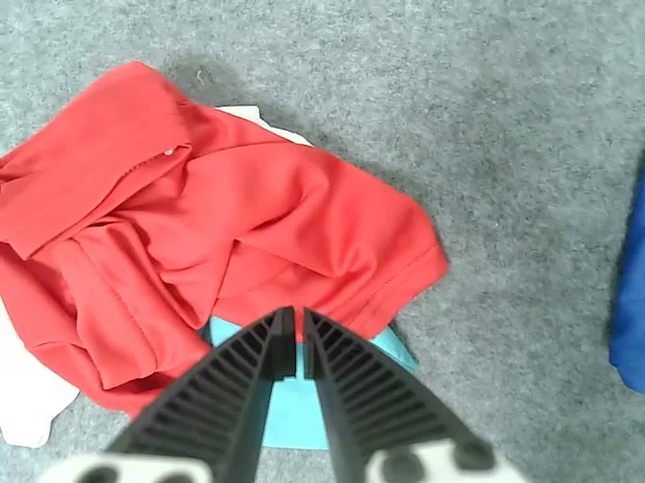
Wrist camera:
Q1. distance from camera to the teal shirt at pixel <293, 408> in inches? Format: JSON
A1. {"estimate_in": 10}

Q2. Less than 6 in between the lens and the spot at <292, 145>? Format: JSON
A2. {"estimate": false}

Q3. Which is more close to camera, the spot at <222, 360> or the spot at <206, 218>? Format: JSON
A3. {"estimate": "spot at <222, 360>"}

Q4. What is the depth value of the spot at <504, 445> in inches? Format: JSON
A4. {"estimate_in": 11}

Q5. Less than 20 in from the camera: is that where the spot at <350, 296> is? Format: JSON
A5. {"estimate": true}

